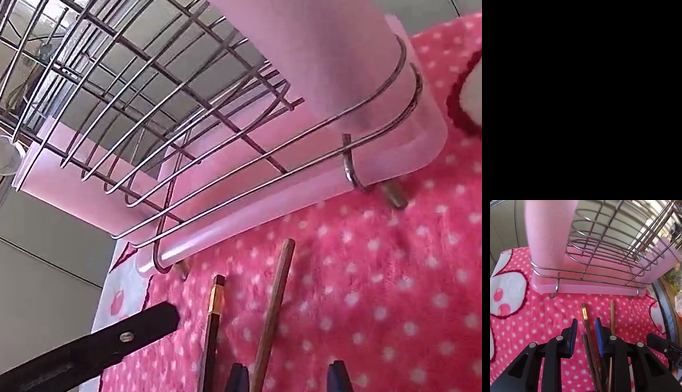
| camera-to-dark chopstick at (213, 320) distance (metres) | 0.230 |
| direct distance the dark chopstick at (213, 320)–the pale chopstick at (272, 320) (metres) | 0.054 |
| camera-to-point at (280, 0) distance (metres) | 0.123 |
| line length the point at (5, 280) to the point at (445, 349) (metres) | 0.990 |
